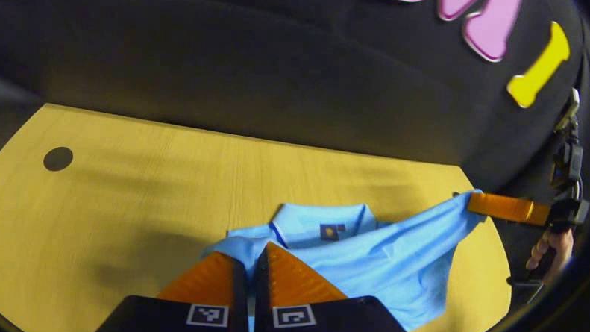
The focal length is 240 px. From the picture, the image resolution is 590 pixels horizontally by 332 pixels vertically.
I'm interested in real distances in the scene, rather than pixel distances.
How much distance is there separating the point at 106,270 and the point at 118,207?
0.335 ft

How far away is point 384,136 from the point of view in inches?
16.52

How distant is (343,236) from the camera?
338 mm

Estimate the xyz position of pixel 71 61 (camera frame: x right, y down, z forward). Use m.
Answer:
(-0.293, -0.147, 0.183)

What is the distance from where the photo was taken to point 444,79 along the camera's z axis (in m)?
0.286

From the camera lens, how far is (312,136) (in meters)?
0.408

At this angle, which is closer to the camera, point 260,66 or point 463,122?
point 260,66

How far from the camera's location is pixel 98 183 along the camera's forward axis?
0.824 feet

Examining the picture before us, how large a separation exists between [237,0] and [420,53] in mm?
224

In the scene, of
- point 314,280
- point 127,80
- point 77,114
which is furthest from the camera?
point 77,114

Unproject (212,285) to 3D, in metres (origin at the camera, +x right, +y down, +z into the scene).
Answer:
(-0.033, 0.061, 0.090)

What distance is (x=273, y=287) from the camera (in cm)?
9.3

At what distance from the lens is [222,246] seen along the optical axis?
13.0 centimetres

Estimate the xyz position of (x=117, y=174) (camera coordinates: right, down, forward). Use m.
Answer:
(-0.247, 0.023, 0.275)

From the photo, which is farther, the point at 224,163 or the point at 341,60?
the point at 224,163

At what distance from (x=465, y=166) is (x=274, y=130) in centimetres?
62.7

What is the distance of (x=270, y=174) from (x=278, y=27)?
0.250 m

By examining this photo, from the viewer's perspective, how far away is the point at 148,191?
0.929 ft

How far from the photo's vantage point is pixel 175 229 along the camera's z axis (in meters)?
0.266

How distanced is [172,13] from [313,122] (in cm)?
26.5

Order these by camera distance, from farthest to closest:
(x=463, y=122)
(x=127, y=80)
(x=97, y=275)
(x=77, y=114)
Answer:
(x=463, y=122), (x=77, y=114), (x=127, y=80), (x=97, y=275)

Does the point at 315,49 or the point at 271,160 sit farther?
the point at 271,160

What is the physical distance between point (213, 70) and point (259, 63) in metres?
0.057
